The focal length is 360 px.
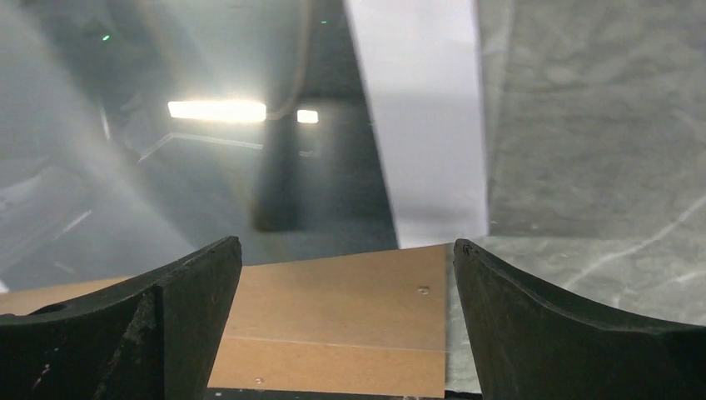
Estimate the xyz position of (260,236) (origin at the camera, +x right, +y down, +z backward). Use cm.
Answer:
(-4.6, 1.7, -16.6)

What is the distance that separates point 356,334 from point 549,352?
13.7cm

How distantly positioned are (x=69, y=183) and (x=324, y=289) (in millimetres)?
126

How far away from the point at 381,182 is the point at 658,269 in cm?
13.2

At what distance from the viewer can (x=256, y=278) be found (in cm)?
18.1

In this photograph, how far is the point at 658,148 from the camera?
0.431 ft

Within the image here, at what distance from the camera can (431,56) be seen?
11.8 centimetres

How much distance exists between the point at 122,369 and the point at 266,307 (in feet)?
0.39

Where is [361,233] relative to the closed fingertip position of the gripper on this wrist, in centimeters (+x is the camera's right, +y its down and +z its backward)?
(0.7, -0.3, -1.1)

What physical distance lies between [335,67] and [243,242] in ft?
0.30

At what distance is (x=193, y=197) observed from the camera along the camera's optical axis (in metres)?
0.16

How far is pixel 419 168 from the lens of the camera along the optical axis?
0.14 metres

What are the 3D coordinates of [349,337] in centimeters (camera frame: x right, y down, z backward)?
(-0.6, 7.6, -19.8)

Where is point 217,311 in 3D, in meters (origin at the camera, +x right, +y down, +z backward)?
(-0.049, 0.039, -0.125)

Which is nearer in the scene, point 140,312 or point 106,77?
point 140,312

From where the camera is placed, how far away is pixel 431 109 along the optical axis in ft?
0.42

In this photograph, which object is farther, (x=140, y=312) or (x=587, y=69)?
(x=587, y=69)

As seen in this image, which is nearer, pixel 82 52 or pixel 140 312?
pixel 140 312

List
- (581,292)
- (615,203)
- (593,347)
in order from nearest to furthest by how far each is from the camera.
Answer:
(593,347) < (615,203) < (581,292)

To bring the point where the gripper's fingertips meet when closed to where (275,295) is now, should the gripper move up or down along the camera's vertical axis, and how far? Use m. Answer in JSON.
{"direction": "down", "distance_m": 0.031}

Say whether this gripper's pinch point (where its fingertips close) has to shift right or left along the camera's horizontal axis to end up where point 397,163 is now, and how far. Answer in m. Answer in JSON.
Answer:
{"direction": "right", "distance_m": 0.020}

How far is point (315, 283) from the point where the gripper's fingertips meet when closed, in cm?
4.1

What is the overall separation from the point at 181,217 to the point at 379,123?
101mm

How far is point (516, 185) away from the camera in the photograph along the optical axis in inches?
5.68

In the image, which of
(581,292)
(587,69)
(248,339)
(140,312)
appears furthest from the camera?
(248,339)

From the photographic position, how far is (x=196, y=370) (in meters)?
0.11

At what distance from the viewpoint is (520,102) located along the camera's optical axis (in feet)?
0.42
